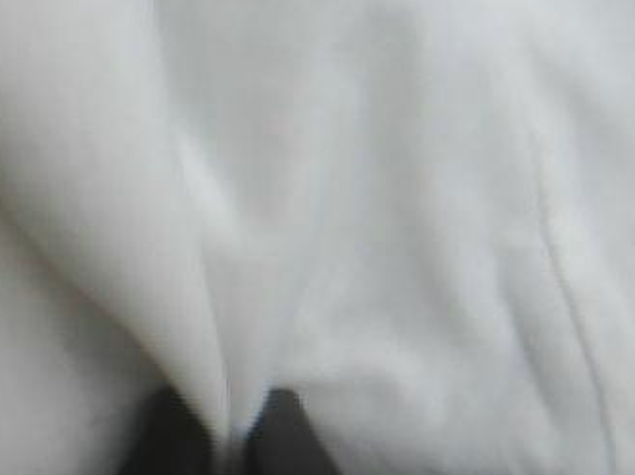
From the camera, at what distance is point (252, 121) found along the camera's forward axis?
0.383ft

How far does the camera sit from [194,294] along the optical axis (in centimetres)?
11.4

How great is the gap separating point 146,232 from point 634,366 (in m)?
0.067

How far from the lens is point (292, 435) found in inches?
4.04

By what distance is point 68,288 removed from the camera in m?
0.112

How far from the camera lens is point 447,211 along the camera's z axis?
124mm

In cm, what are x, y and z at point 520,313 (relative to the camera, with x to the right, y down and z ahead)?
(2.6, 1.0, 12.8)

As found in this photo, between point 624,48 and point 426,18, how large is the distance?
0.092 feet

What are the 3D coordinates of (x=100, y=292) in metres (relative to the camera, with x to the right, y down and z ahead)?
(-0.026, 0.006, 0.110)

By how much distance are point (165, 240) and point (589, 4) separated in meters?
0.062

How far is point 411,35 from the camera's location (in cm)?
11.9

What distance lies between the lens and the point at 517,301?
12.8 cm

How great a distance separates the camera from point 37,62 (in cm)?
10.4

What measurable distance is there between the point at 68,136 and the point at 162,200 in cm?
1.4

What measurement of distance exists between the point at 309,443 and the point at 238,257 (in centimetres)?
2.6

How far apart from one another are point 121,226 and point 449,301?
44 millimetres

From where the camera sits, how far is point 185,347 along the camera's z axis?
4.49 inches

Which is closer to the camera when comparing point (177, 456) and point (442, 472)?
point (177, 456)

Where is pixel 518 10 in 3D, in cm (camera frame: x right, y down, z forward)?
(2.5, -2.9, 12.3)
